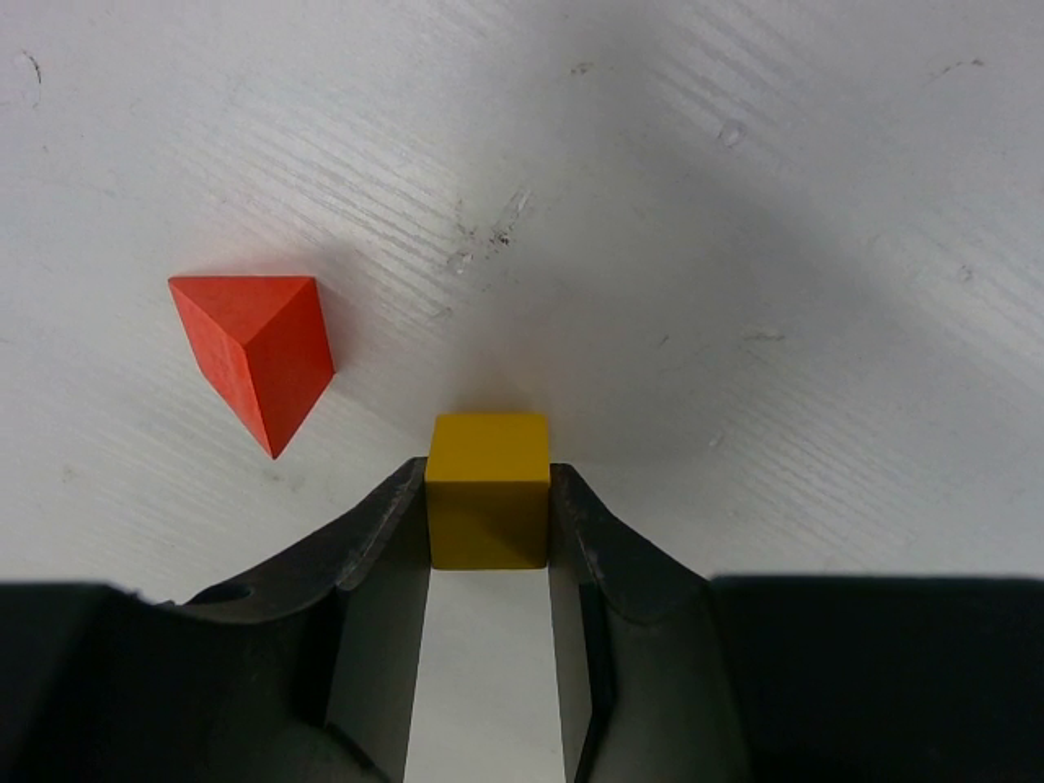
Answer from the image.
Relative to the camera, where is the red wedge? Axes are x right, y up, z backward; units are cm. -4.7, 0.8, -11.4
